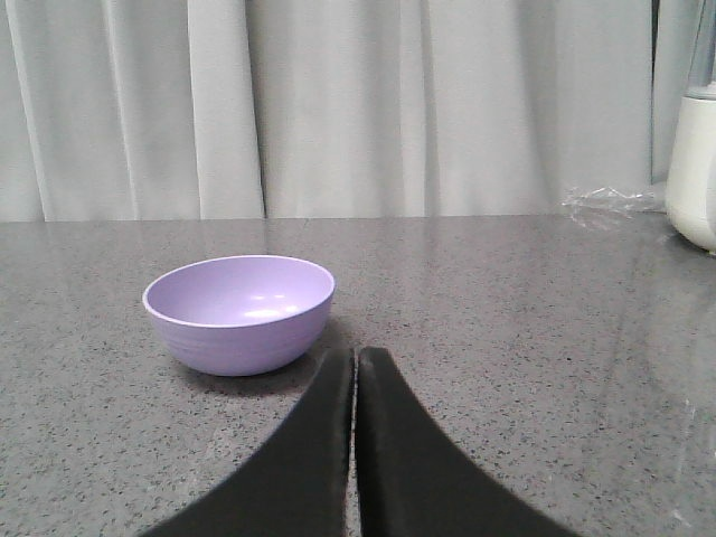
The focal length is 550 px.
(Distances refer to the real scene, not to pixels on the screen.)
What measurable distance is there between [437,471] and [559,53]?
0.81m

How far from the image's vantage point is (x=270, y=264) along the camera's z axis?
1.494 ft

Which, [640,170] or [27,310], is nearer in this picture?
[27,310]

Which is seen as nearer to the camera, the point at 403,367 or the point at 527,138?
the point at 403,367

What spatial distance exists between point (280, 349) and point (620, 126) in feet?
2.09

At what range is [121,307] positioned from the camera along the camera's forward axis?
51.6cm

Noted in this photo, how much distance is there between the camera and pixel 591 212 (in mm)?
791

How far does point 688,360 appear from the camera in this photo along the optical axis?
40.1 cm

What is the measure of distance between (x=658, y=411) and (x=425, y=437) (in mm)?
322

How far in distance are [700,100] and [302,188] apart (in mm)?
501

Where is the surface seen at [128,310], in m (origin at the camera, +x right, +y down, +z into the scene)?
(-0.208, 0.051, 0.509)

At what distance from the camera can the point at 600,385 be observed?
37.2 cm

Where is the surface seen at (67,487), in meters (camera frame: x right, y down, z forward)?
(-0.151, 0.122, 0.293)

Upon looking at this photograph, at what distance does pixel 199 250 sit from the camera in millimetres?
680

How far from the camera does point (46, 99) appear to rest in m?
0.77

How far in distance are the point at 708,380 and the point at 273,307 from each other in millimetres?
316

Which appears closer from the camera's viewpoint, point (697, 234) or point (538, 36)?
point (697, 234)

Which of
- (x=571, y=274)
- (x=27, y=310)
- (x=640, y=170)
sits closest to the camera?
(x=27, y=310)

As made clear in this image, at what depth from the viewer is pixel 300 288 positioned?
1.461 feet

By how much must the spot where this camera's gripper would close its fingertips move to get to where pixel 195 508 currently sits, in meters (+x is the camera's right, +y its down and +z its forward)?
(-0.018, -0.001, -0.057)

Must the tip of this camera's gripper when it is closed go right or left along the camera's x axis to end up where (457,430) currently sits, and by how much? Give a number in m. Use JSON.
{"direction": "right", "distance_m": 0.059}

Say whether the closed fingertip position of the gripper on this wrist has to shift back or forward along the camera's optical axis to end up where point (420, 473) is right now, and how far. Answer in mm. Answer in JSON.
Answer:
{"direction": "back", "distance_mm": 48}

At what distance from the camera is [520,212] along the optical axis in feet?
2.66

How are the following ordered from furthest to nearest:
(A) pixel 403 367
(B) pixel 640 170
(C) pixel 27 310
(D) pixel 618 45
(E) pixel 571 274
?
(B) pixel 640 170
(D) pixel 618 45
(E) pixel 571 274
(C) pixel 27 310
(A) pixel 403 367

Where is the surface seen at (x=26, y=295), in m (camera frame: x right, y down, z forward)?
(-0.324, 0.041, 0.550)

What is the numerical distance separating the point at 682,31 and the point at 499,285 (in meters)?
0.43

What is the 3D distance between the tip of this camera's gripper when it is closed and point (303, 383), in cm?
26.9
